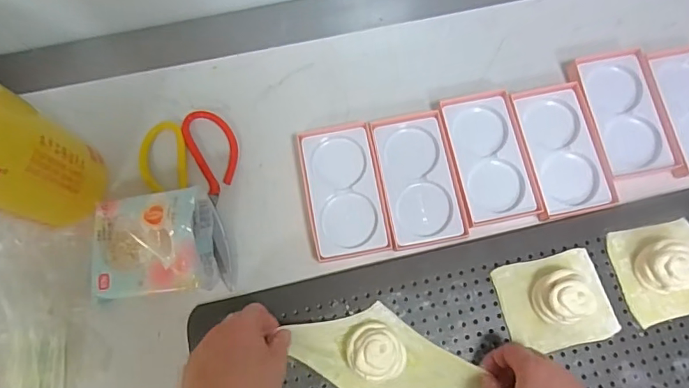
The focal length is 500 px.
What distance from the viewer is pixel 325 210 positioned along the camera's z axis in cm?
54.8

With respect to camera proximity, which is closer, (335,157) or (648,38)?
(335,157)

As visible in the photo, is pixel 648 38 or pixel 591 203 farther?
pixel 648 38

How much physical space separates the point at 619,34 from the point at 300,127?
0.418 metres

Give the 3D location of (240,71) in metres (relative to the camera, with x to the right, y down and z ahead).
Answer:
(-0.127, -0.150, 0.610)

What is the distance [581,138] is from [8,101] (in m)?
0.566

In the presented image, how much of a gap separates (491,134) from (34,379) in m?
0.543

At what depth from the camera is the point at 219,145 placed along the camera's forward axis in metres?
0.583

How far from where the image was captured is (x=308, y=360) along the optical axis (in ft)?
1.691

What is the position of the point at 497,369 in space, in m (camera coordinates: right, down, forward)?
(0.149, 0.171, 0.487)

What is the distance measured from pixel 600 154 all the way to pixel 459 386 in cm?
29.9

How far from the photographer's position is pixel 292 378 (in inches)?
20.34

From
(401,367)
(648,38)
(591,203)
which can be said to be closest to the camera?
(401,367)

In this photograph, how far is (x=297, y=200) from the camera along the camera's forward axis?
572mm

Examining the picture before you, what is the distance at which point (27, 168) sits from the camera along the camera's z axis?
1.445ft

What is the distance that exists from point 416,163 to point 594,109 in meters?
0.215

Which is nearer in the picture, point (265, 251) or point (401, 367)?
point (401, 367)

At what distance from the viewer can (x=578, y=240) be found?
55.2 cm

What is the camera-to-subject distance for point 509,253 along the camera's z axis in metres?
0.549

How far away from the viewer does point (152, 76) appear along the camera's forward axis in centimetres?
60.4

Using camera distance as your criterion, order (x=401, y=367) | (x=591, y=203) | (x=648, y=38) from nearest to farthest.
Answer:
(x=401, y=367) → (x=591, y=203) → (x=648, y=38)

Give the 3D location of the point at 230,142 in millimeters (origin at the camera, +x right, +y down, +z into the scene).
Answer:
(-133, -60, 585)

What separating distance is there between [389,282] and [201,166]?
0.825 feet
